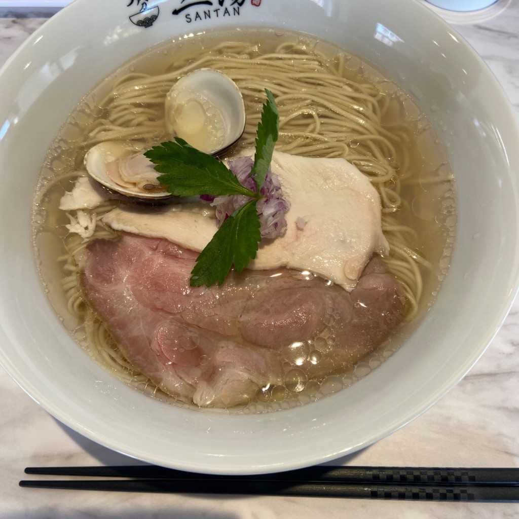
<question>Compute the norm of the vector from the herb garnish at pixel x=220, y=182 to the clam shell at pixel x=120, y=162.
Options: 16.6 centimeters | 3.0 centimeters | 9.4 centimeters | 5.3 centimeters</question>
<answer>5.3 centimeters</answer>
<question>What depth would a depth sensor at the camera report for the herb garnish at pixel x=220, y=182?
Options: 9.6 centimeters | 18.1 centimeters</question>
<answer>18.1 centimeters</answer>
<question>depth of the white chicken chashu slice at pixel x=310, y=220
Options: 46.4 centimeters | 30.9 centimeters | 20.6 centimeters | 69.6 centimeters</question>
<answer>20.6 centimeters</answer>
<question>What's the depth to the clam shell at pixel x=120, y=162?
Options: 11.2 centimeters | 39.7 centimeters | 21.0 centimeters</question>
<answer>21.0 centimeters</answer>
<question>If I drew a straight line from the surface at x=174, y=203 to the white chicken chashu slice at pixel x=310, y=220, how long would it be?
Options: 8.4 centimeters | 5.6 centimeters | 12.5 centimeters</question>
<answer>5.6 centimeters</answer>
